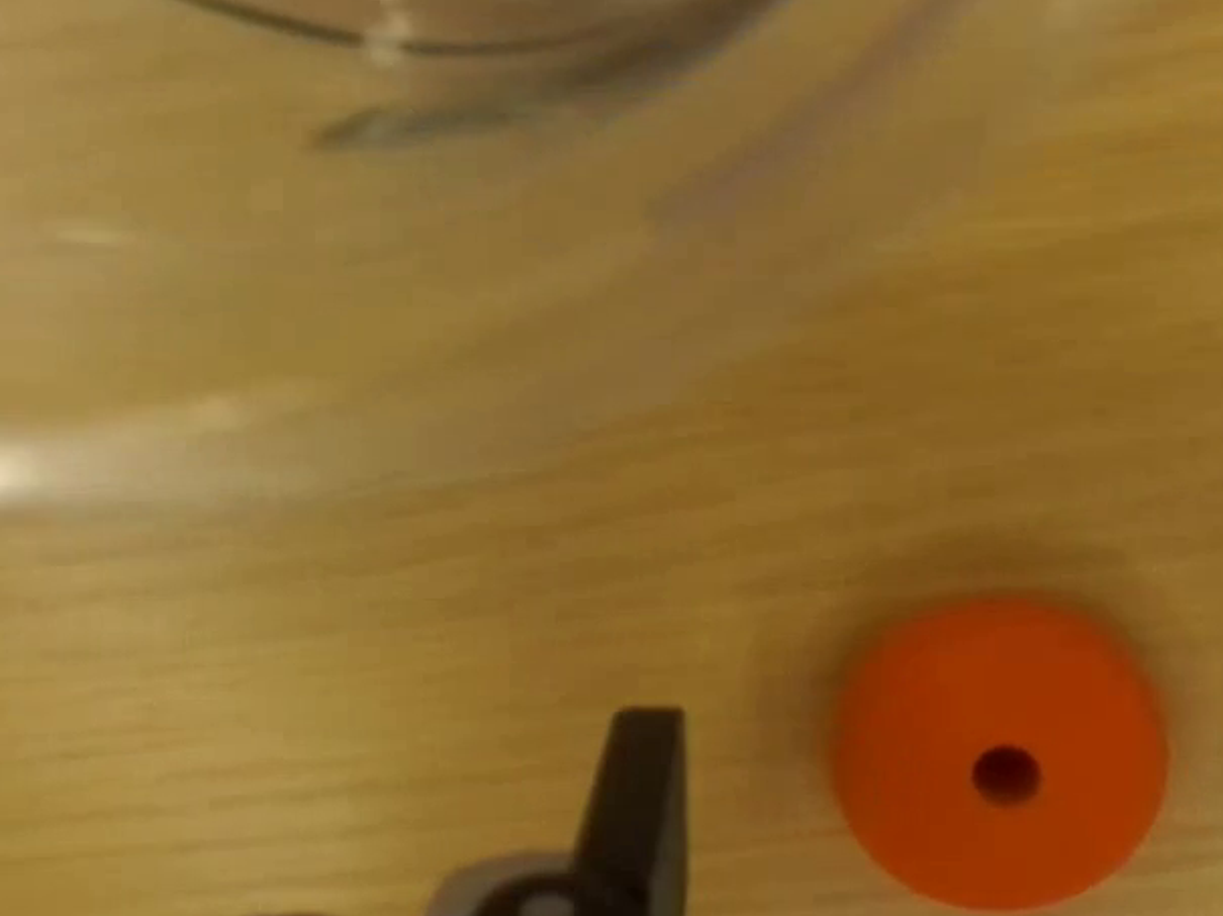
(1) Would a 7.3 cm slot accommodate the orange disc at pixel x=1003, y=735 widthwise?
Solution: Yep.
